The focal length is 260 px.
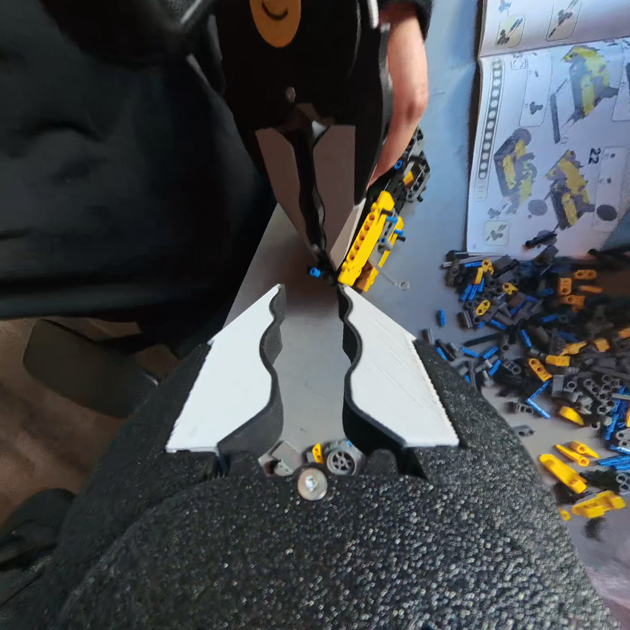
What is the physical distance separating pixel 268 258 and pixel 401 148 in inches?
6.87

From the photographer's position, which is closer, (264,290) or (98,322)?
(264,290)

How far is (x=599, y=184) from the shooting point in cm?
22.9

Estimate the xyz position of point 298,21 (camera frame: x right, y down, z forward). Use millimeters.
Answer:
(-7, -122, 109)

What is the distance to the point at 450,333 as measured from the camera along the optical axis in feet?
0.854

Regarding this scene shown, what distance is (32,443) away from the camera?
50.19 inches

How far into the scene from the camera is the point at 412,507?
0.049m

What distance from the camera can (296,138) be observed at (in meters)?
0.155

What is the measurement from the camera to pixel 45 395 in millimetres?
1255

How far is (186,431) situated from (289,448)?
26.0cm

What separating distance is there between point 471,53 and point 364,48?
0.754ft

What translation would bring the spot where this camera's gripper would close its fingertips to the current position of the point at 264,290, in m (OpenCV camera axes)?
(-0.056, -0.013, 0.144)

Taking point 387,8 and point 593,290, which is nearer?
point 387,8

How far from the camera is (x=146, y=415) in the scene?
0.069 metres

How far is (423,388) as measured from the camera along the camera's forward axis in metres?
0.077

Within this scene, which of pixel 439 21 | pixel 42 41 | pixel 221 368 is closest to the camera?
pixel 221 368

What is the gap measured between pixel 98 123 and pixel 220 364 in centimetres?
26.0

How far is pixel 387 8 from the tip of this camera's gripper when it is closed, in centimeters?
13.6

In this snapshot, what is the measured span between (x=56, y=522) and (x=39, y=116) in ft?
3.084

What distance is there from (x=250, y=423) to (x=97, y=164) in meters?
0.278

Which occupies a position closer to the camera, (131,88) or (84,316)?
(131,88)

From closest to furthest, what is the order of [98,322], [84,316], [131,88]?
[131,88] → [84,316] → [98,322]

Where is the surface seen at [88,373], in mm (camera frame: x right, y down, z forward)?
(-331, 86, 387)

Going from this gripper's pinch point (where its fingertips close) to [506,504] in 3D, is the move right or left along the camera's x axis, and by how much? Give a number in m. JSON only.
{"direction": "right", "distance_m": 0.039}

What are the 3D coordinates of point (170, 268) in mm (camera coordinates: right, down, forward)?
(-174, -56, 318)

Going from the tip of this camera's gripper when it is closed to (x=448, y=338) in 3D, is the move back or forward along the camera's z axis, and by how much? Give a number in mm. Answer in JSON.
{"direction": "forward", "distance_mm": 108}

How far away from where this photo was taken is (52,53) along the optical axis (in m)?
0.178
